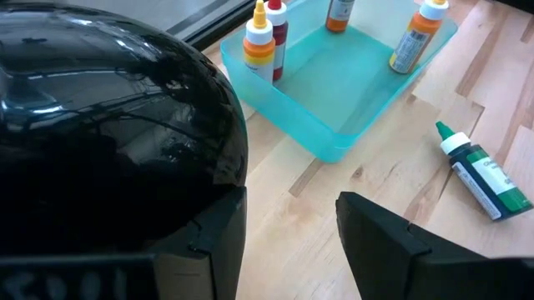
[request] Which direction, left or right from the camera's perspective, does the green bottle at (503, 200) travel if someone pushes it directly away from the red bottle at (280, 36)?
[reply] right
[request] After mirroring the image horizontally, which of the two has the smaller x coordinate, the green bottle at (503, 200) or the red bottle at (280, 36)?
[reply] the green bottle
